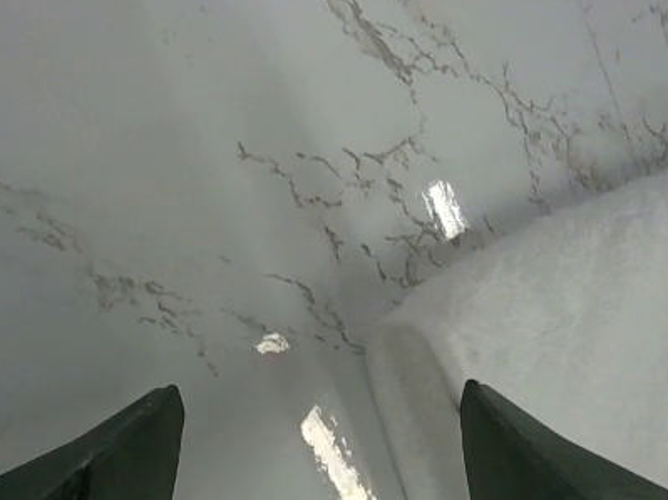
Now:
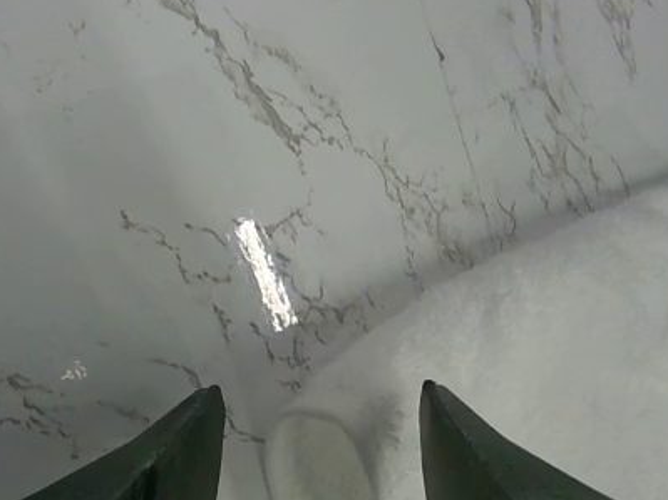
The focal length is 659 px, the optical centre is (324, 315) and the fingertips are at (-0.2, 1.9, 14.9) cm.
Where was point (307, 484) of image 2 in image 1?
[412, 400]
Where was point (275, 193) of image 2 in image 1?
[385, 122]
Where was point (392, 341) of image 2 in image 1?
[486, 263]
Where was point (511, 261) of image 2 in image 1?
[647, 184]
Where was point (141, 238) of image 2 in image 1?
[257, 166]
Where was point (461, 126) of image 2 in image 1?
[597, 44]
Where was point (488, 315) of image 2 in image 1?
[611, 238]
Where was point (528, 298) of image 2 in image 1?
[664, 220]
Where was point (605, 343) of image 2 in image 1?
out of view
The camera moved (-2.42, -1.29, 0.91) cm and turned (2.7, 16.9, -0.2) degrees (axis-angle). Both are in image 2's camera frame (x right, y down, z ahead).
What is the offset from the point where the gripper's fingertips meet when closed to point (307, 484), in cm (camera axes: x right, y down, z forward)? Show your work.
In image 1: (412, 400)
Lens distortion: small
Without the rotation = (412, 400) rotated by (-2.7, -16.9, 0.2) degrees = (216, 432)
Shift in x = 216 - 307 = -91 px
Pixels from centre = 216 - 324 = -108 px
Depth = (focal length * move right - pixels from centre * move ahead) / shift = (659 * (-2.42) - (-108) * 0.91) / (-91) = (-1594.78 - (-98.28)) / (-91) = -1496.5 / (-91) = 16.4 cm
Right of the camera = (x - centre x) * depth / focal length = (307 - 324) * 16.4 / 659 = -0.4 cm
Down from the camera = (y - centre y) * depth / focal length = (484 - 315) * 16.4 / 659 = 4.2 cm
Offset = (right, down, depth) - fingertips = (-0.4, 4.2, 16.4) - (-0.2, 1.9, 14.9) = (-0.2, 2.3, 1.5) cm
Between the fingers? no
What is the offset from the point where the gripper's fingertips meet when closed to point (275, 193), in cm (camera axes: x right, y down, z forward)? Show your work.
In image 1: (385, 122)
Lens distortion: small
Without the rotation = (385, 122) rotated by (-2.7, -16.9, 0.2) degrees = (190, 153)
Shift in x = 190 - 275 = -85 px
Pixels from centre = 190 - 324 = -134 px
Depth = (focal length * move right - pixels from centre * move ahead) / shift = (659 * (-2.42) - (-134) * 0.91) / (-85) = (-1594.78 - (-121.94)) / (-85) = -1472.84 / (-85) = 17.3 cm
Right of the camera = (x - centre x) * depth / focal length = (275 - 324) * 17.3 / 659 = -1.3 cm
Down from the camera = (y - centre y) * depth / focal length = (193 - 315) * 17.3 / 659 = -3.2 cm
Offset = (right, down, depth) - fingertips = (-1.3, -3.2, 17.3) - (-0.2, 1.9, 14.9) = (-1.1, -5.1, 2.4) cm
Between the fingers? no
